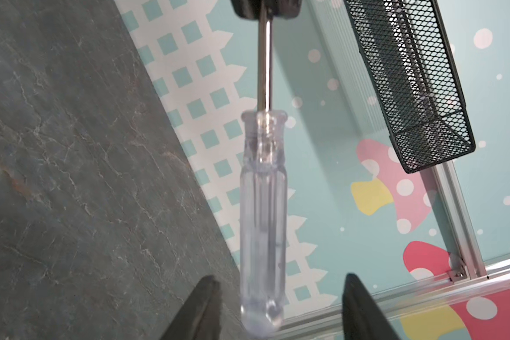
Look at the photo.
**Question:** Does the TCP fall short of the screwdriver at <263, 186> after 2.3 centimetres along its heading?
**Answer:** no

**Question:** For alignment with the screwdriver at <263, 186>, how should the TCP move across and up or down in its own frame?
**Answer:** left 0.4 centimetres; up 3.2 centimetres

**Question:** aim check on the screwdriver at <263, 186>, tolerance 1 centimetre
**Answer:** no

